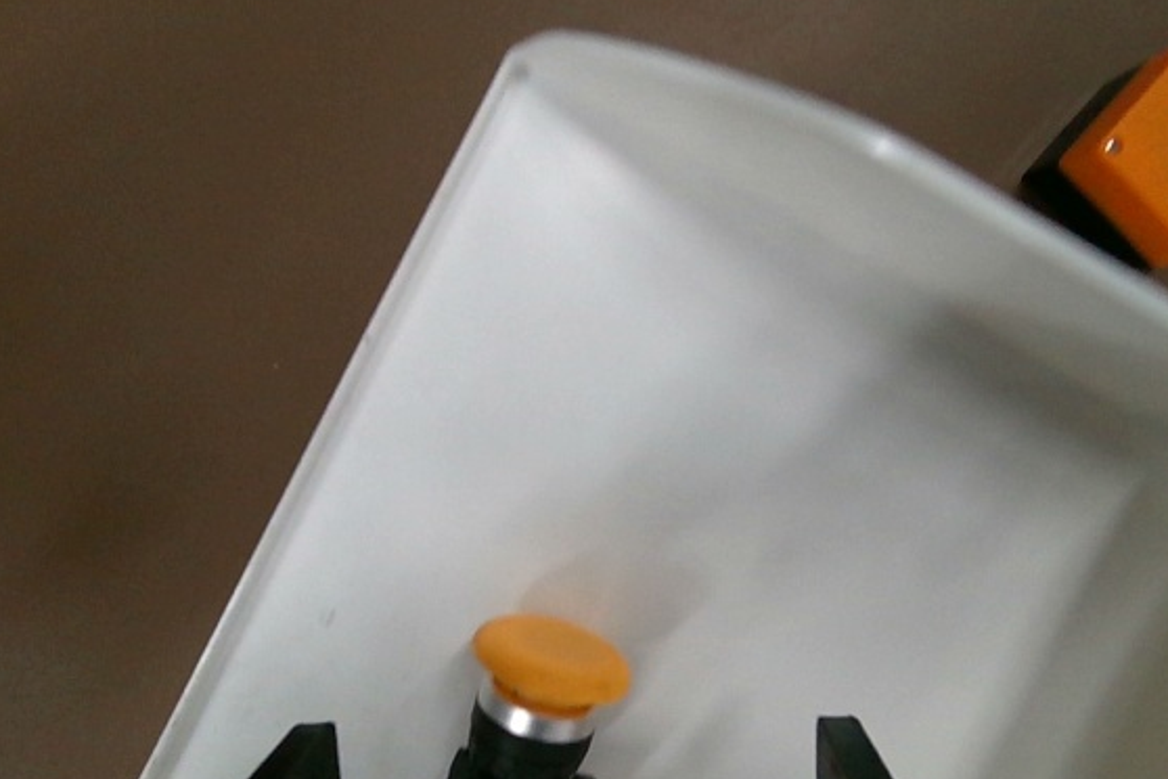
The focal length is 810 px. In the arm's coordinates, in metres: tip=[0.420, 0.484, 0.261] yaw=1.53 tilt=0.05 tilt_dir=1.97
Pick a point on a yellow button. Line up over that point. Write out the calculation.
Yellow button: pixel (520, 771)
Where the gripper would land: (581, 649)
Gap right in the picture ≈ -0.016 m
Gap up in the picture ≈ -0.031 m
Picture right, in the arm's axes = (cos(yaw), sin(yaw)) = (cos(1.53), sin(1.53)) = (0.041, 0.999)
Picture up, in the arm's axes = (-sin(yaw), cos(yaw)) = (-0.999, 0.041)
Move = gap right × picture right + gap up × picture up = -0.016 × (0.041, 0.999) + (-0.031) × (-0.999, 0.041) = (0.030, -0.017) m
New position = tip + move = (0.420, 0.484) + (0.030, -0.017) = (0.450, 0.467) m
Length of the move = √(0.030² + (-0.017)²) = 0.034 m
Lined up to begin with (within 0.02 m)? 0.034 ≥ 0.02, so no
